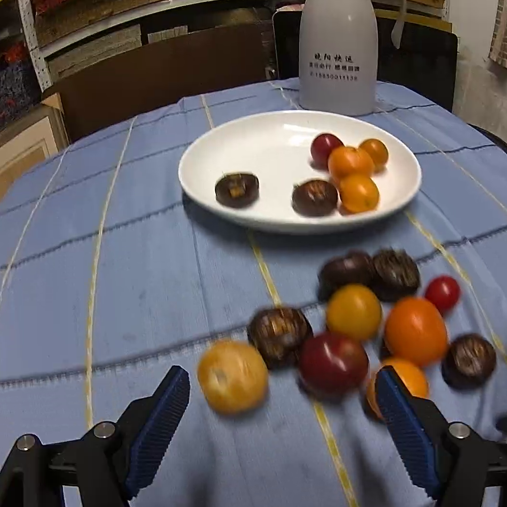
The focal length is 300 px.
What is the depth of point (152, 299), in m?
0.226
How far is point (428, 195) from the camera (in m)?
0.294
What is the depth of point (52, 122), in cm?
72.2
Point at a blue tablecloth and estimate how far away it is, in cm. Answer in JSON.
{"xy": [141, 267], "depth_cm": 24.8}
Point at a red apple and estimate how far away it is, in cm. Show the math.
Location: (333, 364)
Edge pixels: (301, 380), (364, 348)
Span in pixels = √((364 - 301)² + (380 - 348)²) = 71 px
Actual span ≈ 4.0 cm
Depth = focal length · actual span / span in pixels = 300 · 4.0 / 71 = 16.9 cm
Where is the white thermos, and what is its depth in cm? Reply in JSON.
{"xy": [337, 44], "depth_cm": 33.2}
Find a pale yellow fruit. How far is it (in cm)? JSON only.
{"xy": [232, 384], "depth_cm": 15.4}
